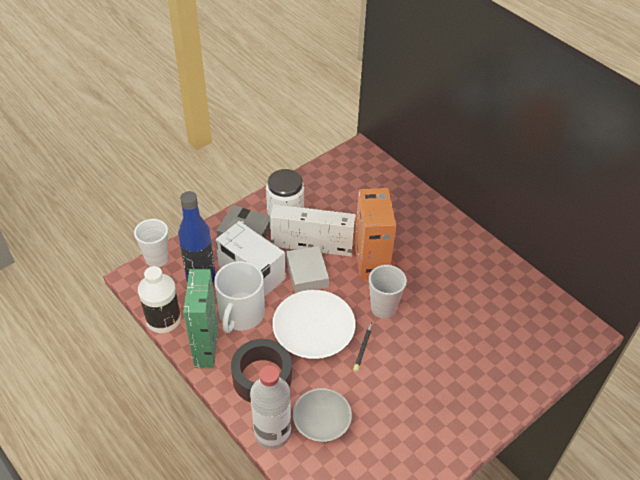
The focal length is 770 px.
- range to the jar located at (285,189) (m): 1.6
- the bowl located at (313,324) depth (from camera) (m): 1.5
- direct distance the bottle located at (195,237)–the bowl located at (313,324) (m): 0.3
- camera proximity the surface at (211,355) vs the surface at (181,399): surface at (211,355)
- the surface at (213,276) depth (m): 1.5
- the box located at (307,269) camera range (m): 1.5
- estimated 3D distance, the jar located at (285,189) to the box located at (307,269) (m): 0.2
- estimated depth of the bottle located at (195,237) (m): 1.4
